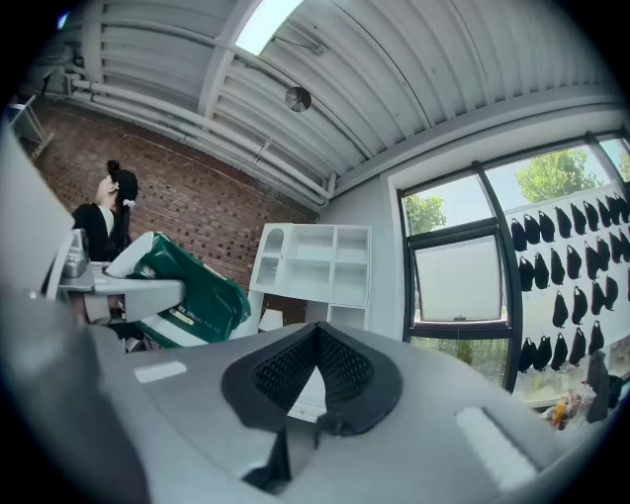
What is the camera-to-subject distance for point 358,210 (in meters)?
1.658

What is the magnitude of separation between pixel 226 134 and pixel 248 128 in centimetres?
41.5

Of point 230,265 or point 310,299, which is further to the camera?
point 230,265

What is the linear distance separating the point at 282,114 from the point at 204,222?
1349 millimetres

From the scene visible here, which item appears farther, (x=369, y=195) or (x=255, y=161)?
(x=369, y=195)

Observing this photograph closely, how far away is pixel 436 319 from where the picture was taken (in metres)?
1.121

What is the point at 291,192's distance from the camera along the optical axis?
186.1cm

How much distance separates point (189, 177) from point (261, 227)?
951mm

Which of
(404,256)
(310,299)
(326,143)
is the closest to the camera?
(310,299)

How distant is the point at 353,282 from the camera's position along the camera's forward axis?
130.8 cm

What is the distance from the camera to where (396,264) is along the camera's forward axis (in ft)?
3.808

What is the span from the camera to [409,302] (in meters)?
1.187

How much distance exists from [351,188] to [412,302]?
1518mm

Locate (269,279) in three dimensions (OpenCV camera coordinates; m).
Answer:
(-0.382, 0.234, 1.217)

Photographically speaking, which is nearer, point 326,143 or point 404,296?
point 404,296

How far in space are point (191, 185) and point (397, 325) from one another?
228.6 centimetres

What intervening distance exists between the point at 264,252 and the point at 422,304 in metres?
1.615

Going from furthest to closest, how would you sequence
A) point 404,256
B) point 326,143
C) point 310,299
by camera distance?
point 326,143 > point 404,256 > point 310,299

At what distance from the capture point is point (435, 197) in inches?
51.10

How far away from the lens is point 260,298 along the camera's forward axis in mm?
1390

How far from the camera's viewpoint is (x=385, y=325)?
1.059m

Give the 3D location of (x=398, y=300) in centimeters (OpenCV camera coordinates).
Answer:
(68.2, 40.2, 110.5)

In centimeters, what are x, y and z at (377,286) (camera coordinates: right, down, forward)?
(53.6, 30.0, 121.3)
